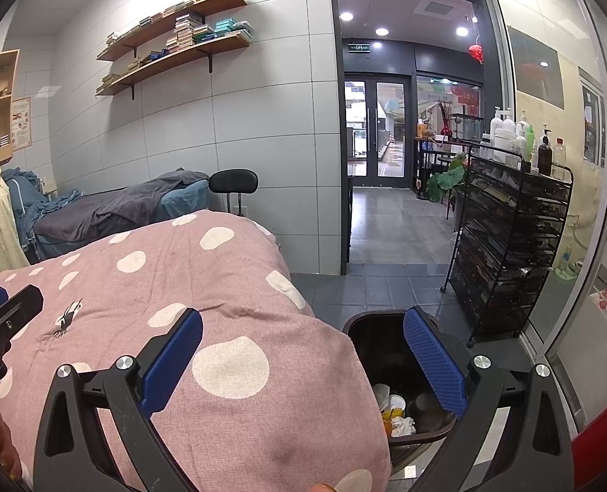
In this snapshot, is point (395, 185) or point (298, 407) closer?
point (298, 407)

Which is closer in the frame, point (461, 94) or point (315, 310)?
point (315, 310)

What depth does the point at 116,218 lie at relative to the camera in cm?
85.2

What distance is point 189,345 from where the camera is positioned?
94 mm

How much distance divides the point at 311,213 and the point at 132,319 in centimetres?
126.0

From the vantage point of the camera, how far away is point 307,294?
1.483 metres

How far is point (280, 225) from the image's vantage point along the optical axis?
1563 millimetres

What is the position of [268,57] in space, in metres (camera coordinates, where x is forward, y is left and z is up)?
(1.105, 0.199, 1.058)

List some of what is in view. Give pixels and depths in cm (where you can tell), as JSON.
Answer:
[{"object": "black wire rack", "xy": [511, 246]}, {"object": "open doorway", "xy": [381, 141], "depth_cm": 405.9}, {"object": "dark trash bin", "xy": [379, 336], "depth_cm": 54.1}]

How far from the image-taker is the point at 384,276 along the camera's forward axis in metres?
1.603

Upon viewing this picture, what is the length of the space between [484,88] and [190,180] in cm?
502.4

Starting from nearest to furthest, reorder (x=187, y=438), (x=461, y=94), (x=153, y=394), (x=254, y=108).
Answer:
(x=153, y=394) < (x=187, y=438) < (x=254, y=108) < (x=461, y=94)

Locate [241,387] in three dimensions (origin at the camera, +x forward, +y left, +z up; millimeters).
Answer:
(180, 51, -117)

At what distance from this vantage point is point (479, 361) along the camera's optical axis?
6.3 centimetres

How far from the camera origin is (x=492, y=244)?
2.885 feet

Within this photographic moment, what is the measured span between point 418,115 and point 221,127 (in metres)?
3.759

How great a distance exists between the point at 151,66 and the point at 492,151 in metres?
1.949

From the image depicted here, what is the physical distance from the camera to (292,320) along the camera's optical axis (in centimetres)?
26.0
